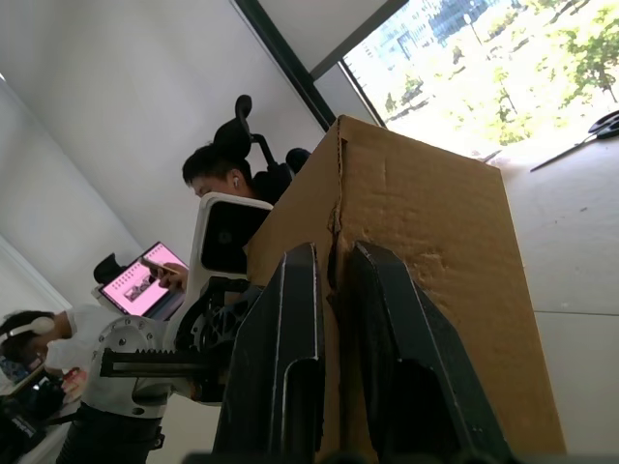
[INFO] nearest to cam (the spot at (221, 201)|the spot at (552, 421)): spot at (552, 421)
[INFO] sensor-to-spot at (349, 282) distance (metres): 0.091
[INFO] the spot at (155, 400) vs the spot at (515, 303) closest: spot at (515, 303)
